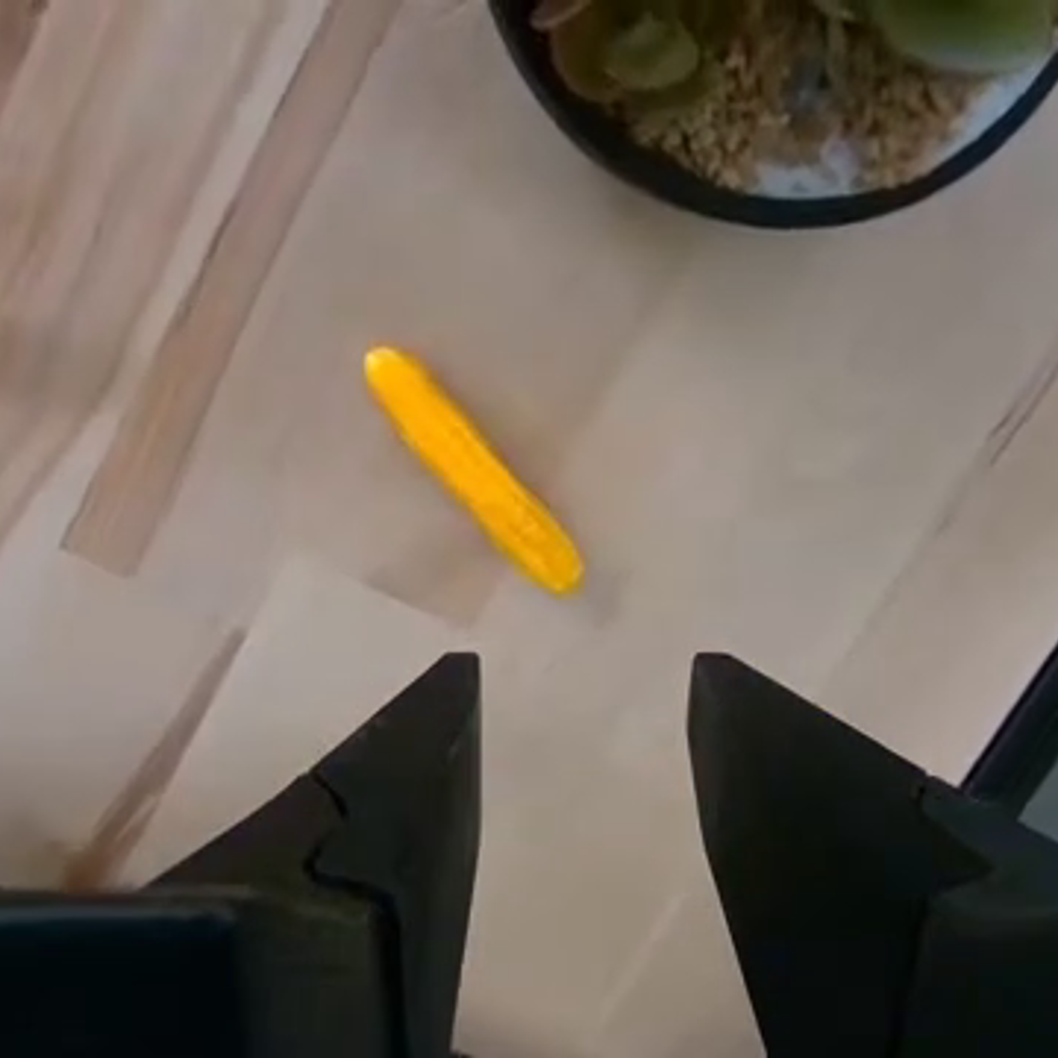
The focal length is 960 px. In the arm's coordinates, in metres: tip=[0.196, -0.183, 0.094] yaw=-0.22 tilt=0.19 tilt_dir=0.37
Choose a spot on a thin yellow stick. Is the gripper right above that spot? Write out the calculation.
Thin yellow stick: at (477, 471)
Spot straight below the gripper: (490, 518)
Offset right in the picture ≈ -0.003 m
Offset up in the picture ≈ 0.010 m
Picture right, in the arm's axes = (cos(yaw), sin(yaw)) = (cos(-0.22), sin(-0.22)) = (0.976, -0.218)
Picture up, in the arm's axes = (-sin(yaw), cos(yaw)) = (0.218, 0.976)
Move = offset right · picture right + offset up · picture up = -0.003 · (0.976, -0.218) + 0.010 · (0.218, 0.976) = (-0.001, 0.010) m
New position = tip + move = (0.196, -0.183) + (-0.001, 0.010) = (0.195, -0.173) m
Length of the move = √((-0.001)² + 0.010²) = 0.010 m
Lined up (within 0.02 m)? 0.010 < 0.02, so yes
